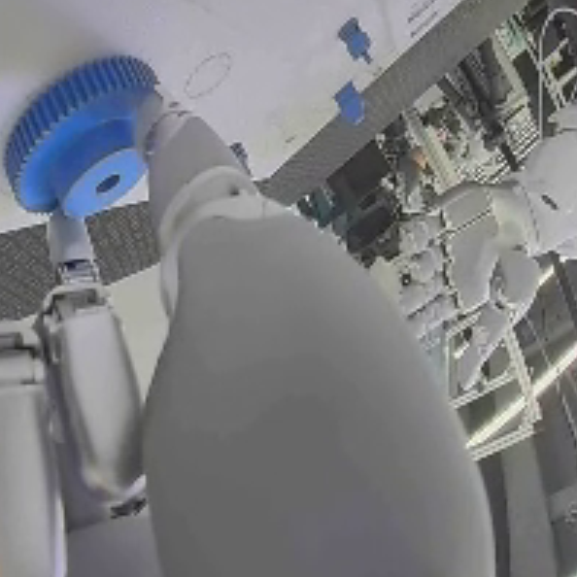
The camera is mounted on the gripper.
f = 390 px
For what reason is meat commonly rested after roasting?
Resting allows the meat to retain more of its juices when it is carved.
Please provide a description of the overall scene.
A robotic hand with smooth grey fingers is seen up close at a white work surface, viewed at a tilted angle. Another robotic hand is visible on the right. The background is a cluttered indoor space containing assorted equipment and metal frames.
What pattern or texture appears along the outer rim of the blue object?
The outer rim is lined with evenly spaced ridges or teeth.
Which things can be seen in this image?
The image shows a blue gear, grey robotic fingers, small blue parts on a white surface, a second robotic hand, and background equipment.
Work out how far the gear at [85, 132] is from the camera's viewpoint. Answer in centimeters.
10 cm.
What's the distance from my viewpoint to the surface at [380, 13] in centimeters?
21 cm.
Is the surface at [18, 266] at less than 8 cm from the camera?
No.
